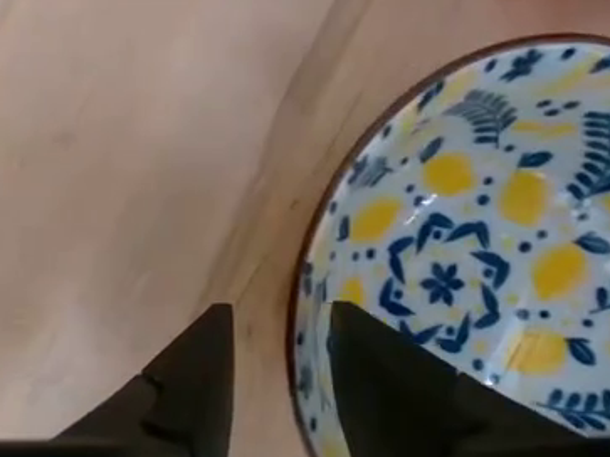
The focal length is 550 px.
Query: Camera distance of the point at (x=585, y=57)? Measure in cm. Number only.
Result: 12.5
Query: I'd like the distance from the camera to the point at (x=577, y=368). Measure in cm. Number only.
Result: 16.7
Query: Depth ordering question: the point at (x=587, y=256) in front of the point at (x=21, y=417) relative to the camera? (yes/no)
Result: no
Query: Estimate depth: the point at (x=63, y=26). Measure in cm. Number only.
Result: 14.0
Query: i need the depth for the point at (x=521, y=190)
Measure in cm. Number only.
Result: 16.5
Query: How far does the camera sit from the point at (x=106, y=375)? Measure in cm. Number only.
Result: 15.0
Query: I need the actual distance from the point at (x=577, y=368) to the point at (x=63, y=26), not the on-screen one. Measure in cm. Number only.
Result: 17.4
